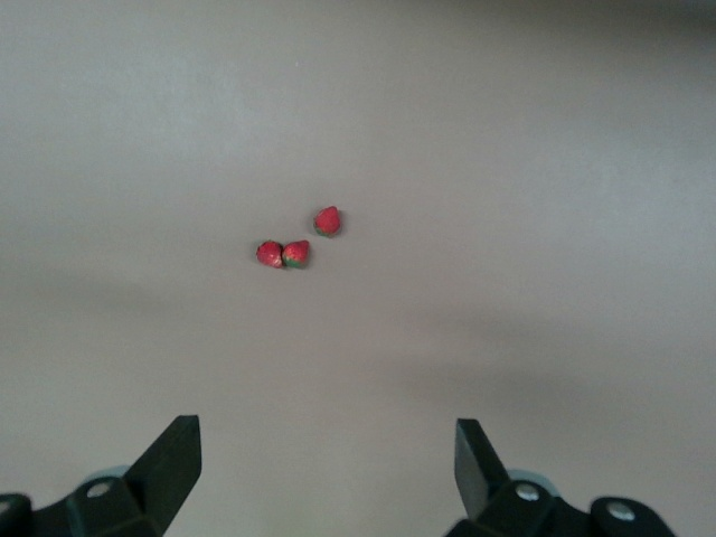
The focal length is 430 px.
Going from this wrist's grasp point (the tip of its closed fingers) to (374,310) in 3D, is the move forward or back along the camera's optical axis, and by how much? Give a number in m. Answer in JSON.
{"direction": "forward", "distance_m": 0.414}

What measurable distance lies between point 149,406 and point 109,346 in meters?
0.100

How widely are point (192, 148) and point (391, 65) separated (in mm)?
265

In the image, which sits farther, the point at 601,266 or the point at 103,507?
the point at 601,266

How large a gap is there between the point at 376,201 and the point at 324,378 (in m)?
0.249

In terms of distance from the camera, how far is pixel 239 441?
0.610 m

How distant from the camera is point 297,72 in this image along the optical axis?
523 millimetres

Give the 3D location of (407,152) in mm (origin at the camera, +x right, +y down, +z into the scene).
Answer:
(59, -147, 541)

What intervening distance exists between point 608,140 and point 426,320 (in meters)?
0.321

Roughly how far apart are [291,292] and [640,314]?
0.469 m

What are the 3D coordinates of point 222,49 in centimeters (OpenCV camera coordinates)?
(-16.7, -26.6, 51.8)

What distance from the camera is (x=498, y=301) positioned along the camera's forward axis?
1.887ft

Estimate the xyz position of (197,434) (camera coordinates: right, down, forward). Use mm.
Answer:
(-57, 58, 151)

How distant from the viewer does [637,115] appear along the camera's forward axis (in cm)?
53.0

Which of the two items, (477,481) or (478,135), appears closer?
(477,481)

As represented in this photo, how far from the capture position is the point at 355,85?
0.526 m

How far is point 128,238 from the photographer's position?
0.560 meters

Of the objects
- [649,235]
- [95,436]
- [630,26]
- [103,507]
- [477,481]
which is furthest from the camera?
[95,436]

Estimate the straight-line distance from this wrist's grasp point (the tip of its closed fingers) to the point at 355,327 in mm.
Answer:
419

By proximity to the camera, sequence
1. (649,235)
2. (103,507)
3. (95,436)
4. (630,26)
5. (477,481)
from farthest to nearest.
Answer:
1. (95,436)
2. (649,235)
3. (630,26)
4. (477,481)
5. (103,507)

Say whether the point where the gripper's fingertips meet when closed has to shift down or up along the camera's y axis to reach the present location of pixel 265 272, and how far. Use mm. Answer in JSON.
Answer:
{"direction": "up", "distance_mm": 57}

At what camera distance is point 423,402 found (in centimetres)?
60.0

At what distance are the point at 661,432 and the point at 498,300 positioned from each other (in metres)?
0.310

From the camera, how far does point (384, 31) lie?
0.514m

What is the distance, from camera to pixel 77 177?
1.791 ft

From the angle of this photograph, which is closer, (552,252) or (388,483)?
(552,252)

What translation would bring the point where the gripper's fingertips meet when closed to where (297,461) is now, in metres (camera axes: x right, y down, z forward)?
(-0.080, 0.213, 0.451)
